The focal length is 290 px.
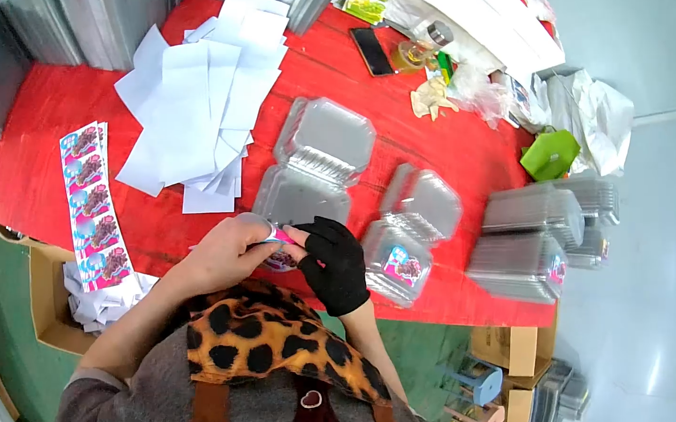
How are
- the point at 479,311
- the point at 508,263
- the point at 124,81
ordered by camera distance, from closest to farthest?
the point at 124,81
the point at 508,263
the point at 479,311

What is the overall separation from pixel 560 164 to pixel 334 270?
117.7cm

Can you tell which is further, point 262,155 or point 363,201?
point 363,201

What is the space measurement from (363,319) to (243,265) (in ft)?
0.575

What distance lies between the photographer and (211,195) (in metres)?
0.495

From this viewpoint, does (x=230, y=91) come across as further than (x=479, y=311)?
No

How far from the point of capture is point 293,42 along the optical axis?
0.631m

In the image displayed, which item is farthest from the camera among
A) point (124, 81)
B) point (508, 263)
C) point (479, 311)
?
point (479, 311)

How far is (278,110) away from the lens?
0.595 m

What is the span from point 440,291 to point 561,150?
83.0 centimetres

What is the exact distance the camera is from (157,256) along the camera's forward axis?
0.460m

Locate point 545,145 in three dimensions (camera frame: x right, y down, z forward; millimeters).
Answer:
(811, -277, 910)

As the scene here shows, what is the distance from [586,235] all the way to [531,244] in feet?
1.097

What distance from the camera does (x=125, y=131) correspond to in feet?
1.469

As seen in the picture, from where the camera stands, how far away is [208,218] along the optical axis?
51.2cm

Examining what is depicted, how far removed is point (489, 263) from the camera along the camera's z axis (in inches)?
27.44

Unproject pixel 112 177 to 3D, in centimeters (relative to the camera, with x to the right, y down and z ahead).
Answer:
(-43.7, -7.7, 43.6)

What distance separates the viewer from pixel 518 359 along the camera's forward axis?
1.724 m

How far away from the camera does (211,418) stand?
0.474 ft

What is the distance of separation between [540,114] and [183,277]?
136.3cm

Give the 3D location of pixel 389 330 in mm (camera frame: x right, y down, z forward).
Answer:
(372, 862, 1957)

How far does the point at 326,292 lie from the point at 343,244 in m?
0.065
